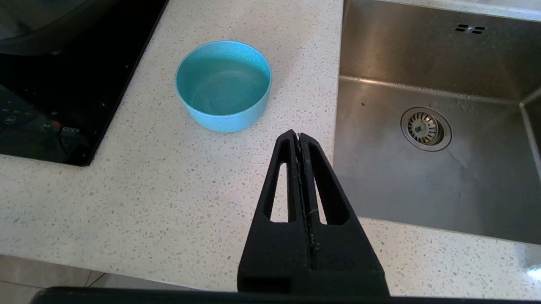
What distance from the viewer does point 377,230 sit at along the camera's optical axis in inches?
12.31

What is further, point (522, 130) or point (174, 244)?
point (522, 130)

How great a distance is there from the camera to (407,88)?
576 millimetres

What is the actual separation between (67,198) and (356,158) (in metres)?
0.447

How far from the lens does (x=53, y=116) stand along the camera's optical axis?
368 millimetres

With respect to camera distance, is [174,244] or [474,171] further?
[474,171]

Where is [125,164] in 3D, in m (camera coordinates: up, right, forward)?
(-0.015, -0.186, 0.345)

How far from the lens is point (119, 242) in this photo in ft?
1.005

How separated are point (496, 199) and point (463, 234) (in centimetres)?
23.5

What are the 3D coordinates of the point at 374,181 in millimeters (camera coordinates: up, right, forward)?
(-51, 182, 481)

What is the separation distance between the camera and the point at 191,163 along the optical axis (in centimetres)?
34.7

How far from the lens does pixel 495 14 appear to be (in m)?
0.431

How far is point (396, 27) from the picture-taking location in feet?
1.573

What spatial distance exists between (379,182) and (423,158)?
0.345 feet

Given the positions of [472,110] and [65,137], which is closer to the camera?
[65,137]

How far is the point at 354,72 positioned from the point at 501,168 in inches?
13.02

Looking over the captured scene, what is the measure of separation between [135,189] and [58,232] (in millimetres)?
95

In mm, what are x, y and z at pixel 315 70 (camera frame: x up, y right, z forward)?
(126, 66, 414)

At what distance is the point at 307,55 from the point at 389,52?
202 millimetres

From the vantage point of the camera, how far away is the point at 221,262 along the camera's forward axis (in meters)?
0.298

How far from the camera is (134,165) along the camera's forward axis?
0.345 meters
